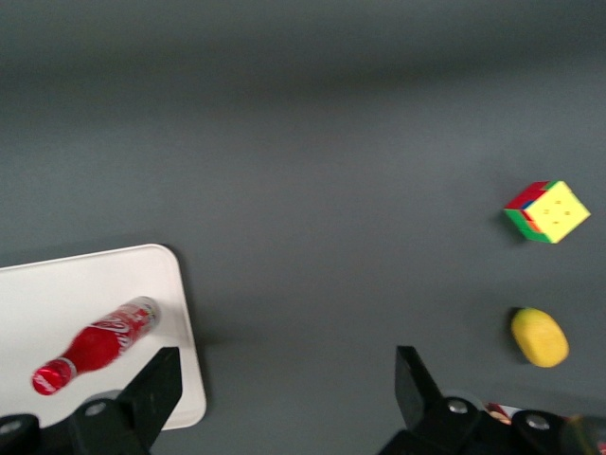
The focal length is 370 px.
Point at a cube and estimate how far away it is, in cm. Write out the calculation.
Position in the image: (547, 210)
Opposite edges: (521, 233), (571, 191)
Apparent size = √((571 − 521)² + (233 − 191)²) = 65 px
Real size ≈ 7.8 cm
Distance = focal length × real size ÷ apparent size = 370 × 7.8 ÷ 65 = 44.4 cm
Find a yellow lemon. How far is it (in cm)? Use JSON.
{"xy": [541, 336], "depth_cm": 46.4}
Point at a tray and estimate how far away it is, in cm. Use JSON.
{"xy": [57, 294], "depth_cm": 50.7}
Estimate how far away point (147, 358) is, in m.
0.52
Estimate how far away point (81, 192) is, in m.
0.50
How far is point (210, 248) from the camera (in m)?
0.50
